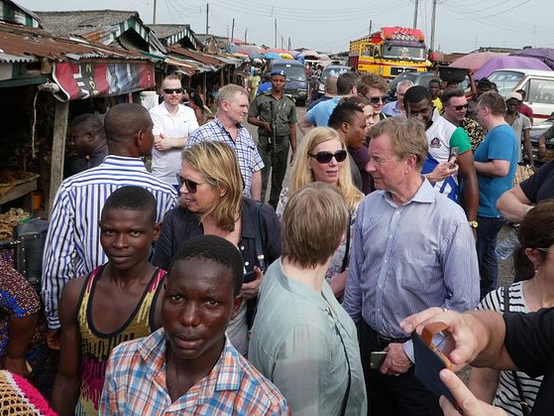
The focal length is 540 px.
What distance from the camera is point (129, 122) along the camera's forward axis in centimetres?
328

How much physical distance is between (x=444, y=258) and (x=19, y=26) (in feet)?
24.7

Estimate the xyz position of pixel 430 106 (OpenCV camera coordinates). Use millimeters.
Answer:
(1568, -1032, 5494)

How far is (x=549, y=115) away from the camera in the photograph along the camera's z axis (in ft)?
40.6

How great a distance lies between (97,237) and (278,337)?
4.52 feet

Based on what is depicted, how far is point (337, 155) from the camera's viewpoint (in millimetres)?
3595

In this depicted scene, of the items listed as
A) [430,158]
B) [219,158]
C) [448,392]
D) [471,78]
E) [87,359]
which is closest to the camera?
[448,392]

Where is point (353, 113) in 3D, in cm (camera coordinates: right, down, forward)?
(64, -79, 454)

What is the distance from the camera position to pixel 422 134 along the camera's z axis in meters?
2.90

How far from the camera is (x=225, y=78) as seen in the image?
25.0m

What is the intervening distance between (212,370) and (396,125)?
1727 millimetres

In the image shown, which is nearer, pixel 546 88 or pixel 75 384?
pixel 75 384

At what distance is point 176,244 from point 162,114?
3.44 meters

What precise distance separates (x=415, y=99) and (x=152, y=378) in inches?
178

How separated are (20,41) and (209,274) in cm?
506

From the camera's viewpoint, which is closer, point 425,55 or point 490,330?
point 490,330

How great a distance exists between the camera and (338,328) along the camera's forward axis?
6.66 feet

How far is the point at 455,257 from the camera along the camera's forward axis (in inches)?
103

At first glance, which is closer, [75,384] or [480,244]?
[75,384]

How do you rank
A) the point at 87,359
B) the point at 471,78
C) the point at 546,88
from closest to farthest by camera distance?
the point at 87,359 → the point at 471,78 → the point at 546,88

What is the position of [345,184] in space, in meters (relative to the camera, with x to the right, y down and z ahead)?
(0.46, -0.16, 3.67)

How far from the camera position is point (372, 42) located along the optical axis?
85.0 ft

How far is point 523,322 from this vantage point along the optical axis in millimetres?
1736
